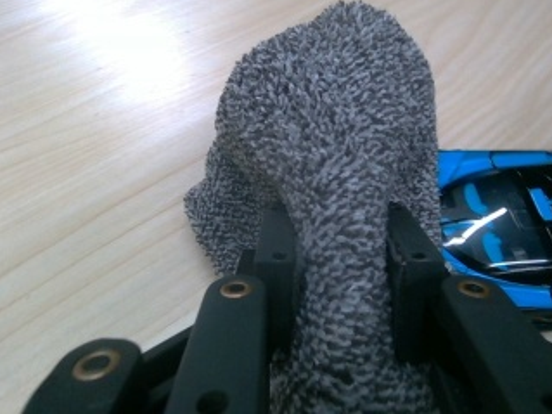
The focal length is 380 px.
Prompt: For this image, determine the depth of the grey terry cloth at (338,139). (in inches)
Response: About 3.3 inches from the camera.

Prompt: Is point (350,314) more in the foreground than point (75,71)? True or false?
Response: True

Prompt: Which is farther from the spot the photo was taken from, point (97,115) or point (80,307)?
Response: That would be point (97,115).

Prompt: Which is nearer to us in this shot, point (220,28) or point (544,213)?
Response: Point (544,213), I think.

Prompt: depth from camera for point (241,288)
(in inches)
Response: Somewhere near 2.8 inches.

